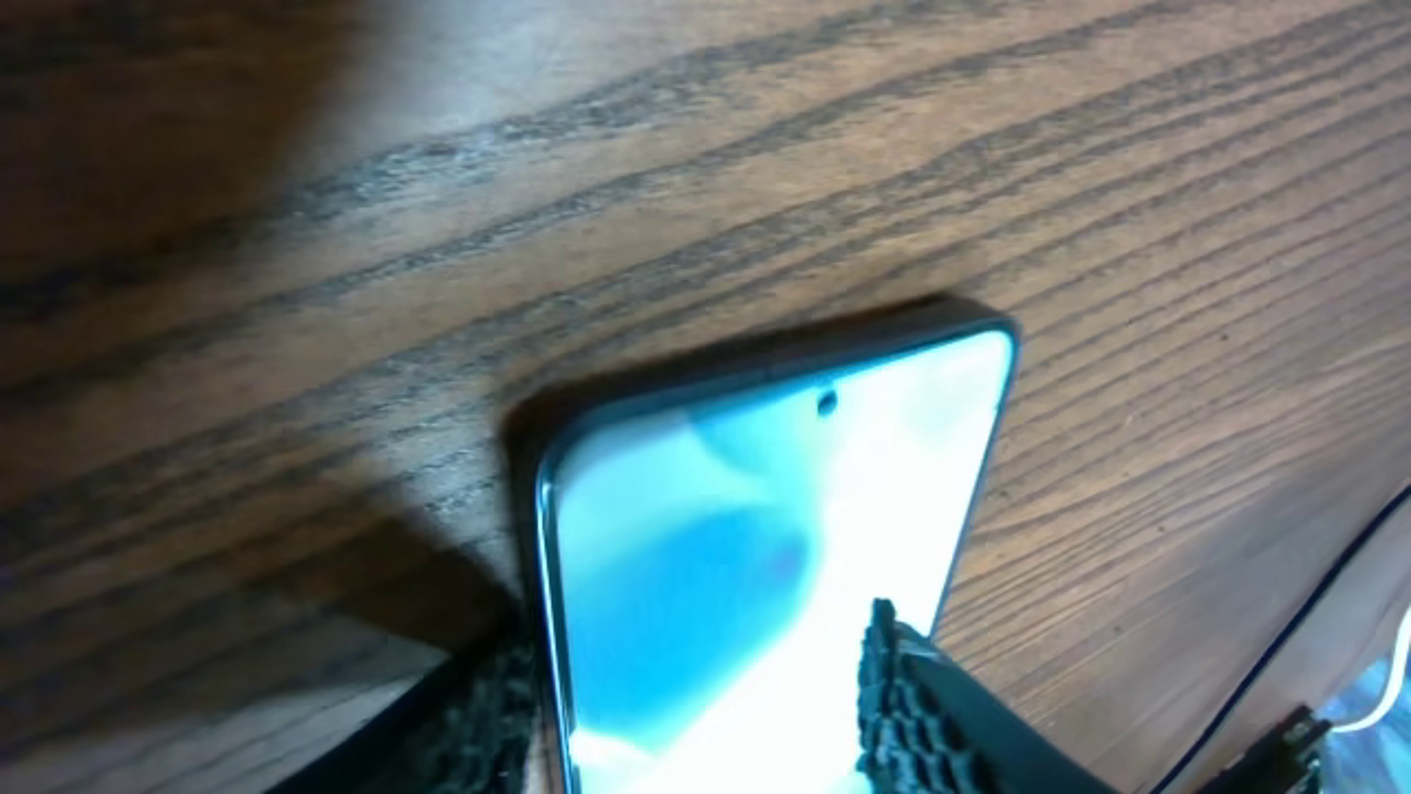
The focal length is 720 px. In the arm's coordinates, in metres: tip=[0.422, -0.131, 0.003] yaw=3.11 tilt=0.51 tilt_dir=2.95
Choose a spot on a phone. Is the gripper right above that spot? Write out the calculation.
Phone: at (746, 477)
Going straight down, the gripper lands at: (681, 624)
Gap right in the picture ~ 0.008 m
Gap up in the picture ~ 0.022 m
Picture right, in the arm's axes = (cos(yaw), sin(yaw)) = (cos(3.11), sin(3.11)) = (-1.000, 0.032)
Picture up, in the arm's axes = (-sin(yaw), cos(yaw)) = (-0.032, -1.000)
Move = gap right * picture right + gap up * picture up = 0.008 * (-1.000, 0.032) + 0.022 * (-0.032, -1.000) = (-0.009, -0.022) m
Target = tip + move = (0.422, -0.131) + (-0.009, -0.022) = (0.413, -0.153) m
Length of the move = sqrt((-0.009)**2 + (-0.022)**2) = 0.024 m
Lined up (within 0.02 m)? 0.024 >= 0.02, so no
